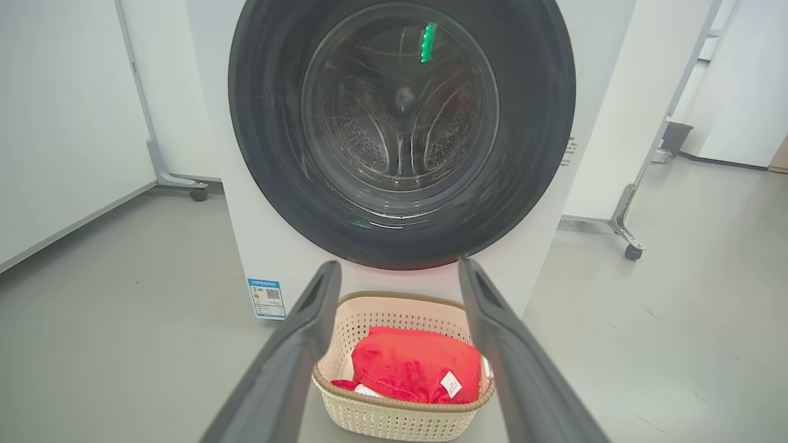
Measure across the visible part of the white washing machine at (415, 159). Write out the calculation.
Actual size ~ 60.3 cm
Edges: (218, 159), (579, 159)
Apparent size = 579 - 218 = 361 px
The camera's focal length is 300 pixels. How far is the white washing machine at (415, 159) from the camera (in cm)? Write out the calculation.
Depth = focal length * actual size / apparent size = 300 * 60.3 / 361 = 50.1 cm
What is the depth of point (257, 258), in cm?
60.5
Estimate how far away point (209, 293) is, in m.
0.690
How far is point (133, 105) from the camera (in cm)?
90.0
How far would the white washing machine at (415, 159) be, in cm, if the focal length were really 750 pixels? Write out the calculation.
Depth = focal length * actual size / apparent size = 750 * 60.3 / 361 = 125.3 cm
